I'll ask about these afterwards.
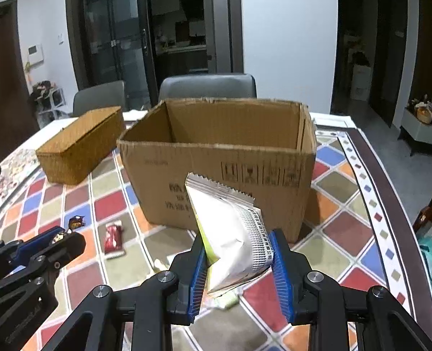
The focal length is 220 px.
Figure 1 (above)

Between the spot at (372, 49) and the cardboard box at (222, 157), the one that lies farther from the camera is the spot at (372, 49).
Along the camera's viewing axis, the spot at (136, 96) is 1.773 m out.
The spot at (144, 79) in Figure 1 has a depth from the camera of 1.666 m.
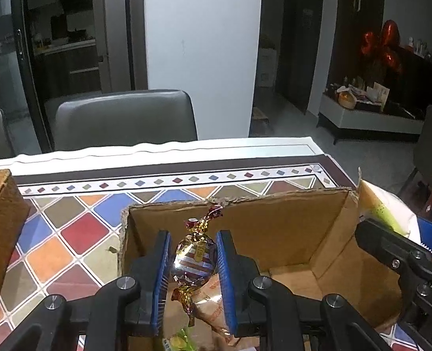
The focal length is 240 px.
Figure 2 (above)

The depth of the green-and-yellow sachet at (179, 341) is 0.213 m.
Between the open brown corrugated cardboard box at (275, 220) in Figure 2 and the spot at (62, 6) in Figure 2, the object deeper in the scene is the spot at (62, 6) in Figure 2.
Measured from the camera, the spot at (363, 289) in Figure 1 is 0.205 m away.
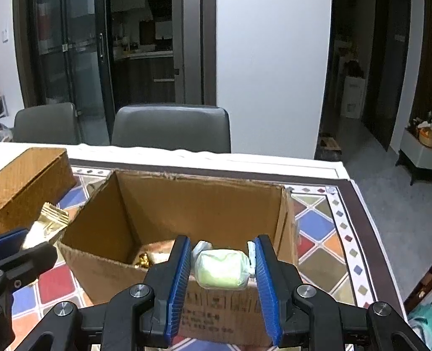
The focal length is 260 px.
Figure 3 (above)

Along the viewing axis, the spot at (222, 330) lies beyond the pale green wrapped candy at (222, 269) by 0.131 m.
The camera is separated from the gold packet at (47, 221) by 0.145 m.
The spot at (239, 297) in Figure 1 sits 0.233 m from the camera.
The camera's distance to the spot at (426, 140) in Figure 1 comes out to 1.399 m.
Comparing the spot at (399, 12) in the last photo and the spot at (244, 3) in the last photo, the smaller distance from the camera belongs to the spot at (244, 3) in the last photo.
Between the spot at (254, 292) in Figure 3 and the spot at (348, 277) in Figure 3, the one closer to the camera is the spot at (254, 292) in Figure 3.
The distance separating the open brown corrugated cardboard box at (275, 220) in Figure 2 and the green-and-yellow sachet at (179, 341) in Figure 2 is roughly 0.165 m.
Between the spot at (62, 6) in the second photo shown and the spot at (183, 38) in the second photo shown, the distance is 2.787 m.
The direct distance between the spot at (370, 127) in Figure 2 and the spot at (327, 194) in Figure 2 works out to 2.429 m.
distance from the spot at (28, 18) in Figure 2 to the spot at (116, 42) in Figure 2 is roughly 0.615 m
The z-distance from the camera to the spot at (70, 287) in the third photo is 0.331 m.
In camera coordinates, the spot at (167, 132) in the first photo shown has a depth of 0.380 m.
